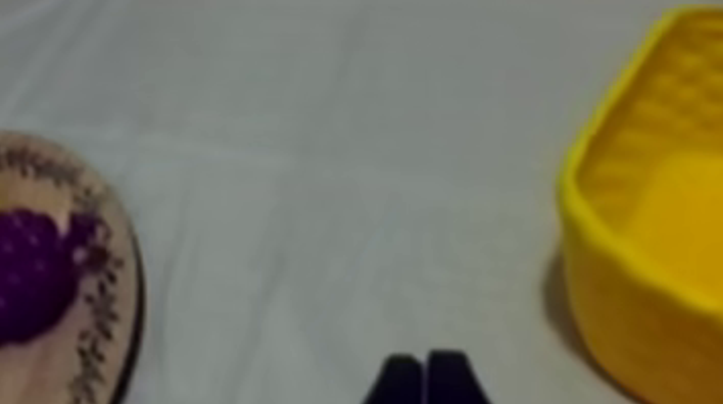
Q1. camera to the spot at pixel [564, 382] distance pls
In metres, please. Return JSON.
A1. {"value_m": 0.375}

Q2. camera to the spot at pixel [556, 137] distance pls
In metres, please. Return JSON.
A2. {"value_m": 0.484}

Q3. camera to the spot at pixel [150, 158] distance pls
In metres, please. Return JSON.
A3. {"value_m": 0.485}

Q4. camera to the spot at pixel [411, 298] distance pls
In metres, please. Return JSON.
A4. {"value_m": 0.412}

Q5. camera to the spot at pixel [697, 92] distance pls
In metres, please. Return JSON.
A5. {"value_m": 0.434}

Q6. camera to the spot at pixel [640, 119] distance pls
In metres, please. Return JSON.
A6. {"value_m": 0.415}

